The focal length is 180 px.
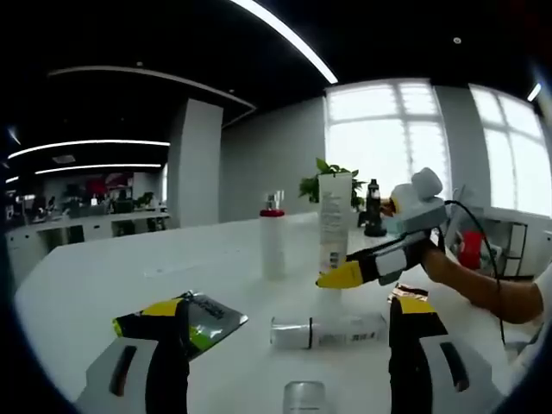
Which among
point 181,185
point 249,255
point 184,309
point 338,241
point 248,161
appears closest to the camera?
point 184,309

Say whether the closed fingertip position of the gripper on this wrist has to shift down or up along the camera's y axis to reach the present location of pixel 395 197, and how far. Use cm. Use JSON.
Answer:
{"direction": "up", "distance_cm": 7.5}

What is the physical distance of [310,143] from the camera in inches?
99.09

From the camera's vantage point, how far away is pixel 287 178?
9.174 ft

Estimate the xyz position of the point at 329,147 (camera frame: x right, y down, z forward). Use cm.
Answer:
(62.7, -96.5, 237.0)

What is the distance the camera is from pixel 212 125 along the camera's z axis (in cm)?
256.2

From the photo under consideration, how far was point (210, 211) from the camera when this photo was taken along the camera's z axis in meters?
2.734

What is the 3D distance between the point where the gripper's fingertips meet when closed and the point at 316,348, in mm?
98

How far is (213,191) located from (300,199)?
1.378 metres

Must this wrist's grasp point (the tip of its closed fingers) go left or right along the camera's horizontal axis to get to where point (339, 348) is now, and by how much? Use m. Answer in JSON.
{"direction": "right", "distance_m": 0.060}

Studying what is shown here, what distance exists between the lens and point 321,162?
1.021m

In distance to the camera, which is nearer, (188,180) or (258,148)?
(188,180)

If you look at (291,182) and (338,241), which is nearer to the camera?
(338,241)

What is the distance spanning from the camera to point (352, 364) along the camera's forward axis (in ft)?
0.406

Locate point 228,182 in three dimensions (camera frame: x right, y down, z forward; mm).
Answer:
(-1169, -727, 3661)

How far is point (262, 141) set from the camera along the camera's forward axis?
10.037 ft

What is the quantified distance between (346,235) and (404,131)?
7.840ft

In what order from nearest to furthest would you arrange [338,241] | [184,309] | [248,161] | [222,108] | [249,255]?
[184,309]
[338,241]
[249,255]
[222,108]
[248,161]

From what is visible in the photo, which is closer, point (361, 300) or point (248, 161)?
point (361, 300)

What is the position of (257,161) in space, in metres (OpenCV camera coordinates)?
(-0.491, -0.992, 3.149)

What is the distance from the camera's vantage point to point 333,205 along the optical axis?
0.782 ft

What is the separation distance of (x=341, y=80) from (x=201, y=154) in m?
2.437

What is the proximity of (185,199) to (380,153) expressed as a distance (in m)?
2.741

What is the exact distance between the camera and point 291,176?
2752 mm

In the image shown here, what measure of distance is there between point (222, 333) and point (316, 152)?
2.591m

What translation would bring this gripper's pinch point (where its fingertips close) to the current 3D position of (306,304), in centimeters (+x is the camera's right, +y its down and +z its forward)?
(3.5, 7.7, 12.3)

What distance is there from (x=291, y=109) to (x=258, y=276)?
9.807 ft
